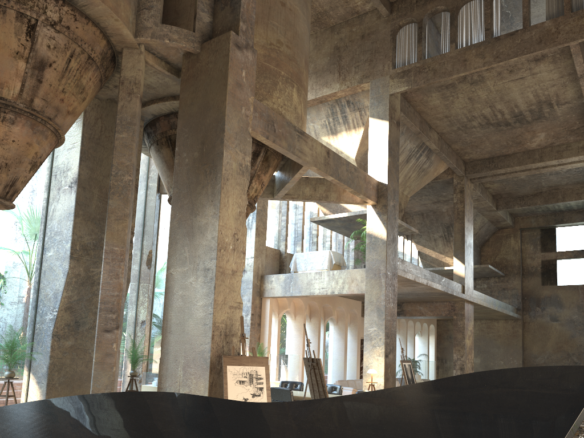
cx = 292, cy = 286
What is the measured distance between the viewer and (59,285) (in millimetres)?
9245

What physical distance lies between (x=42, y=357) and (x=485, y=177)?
680 inches

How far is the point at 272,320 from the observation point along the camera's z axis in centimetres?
5356

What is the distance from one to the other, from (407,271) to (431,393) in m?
14.6

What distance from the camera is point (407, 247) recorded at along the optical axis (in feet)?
86.0

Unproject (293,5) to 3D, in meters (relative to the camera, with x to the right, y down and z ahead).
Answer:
(0.03, -6.07, 10.81)

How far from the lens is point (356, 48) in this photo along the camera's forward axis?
14.7 m

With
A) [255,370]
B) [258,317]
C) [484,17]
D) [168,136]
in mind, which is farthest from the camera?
[258,317]

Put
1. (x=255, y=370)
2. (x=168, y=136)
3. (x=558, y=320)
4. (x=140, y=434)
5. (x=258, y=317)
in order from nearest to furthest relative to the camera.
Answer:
(x=140, y=434) < (x=255, y=370) < (x=168, y=136) < (x=258, y=317) < (x=558, y=320)

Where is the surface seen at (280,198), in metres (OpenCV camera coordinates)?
(-0.31, -2.37, 13.41)

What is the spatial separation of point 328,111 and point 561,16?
661 cm

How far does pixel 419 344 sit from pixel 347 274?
1438 centimetres

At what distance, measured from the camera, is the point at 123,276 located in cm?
761

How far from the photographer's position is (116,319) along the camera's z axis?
7504 millimetres

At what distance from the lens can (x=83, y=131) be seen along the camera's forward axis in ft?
31.1

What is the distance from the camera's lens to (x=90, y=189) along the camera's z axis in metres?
9.56

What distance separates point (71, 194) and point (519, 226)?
24150 millimetres

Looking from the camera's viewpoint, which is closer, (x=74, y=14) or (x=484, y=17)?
(x=74, y=14)

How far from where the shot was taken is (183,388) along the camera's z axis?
728 centimetres

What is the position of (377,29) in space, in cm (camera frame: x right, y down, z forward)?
(244, -737, 1435)

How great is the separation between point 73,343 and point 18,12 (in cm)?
552

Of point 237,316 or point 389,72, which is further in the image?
point 389,72

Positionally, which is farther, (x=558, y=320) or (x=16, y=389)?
(x=16, y=389)
